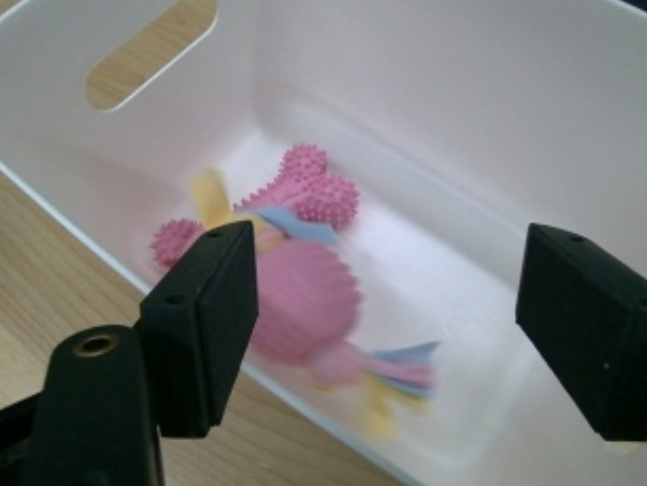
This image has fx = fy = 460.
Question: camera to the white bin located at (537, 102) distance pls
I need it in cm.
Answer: 21.5 centimeters

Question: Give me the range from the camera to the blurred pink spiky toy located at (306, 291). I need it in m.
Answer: 0.246 meters

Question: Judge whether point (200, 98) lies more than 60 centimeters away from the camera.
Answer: No

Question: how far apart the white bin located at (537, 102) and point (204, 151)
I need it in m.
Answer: 0.193 meters

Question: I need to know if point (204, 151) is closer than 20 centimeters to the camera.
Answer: No

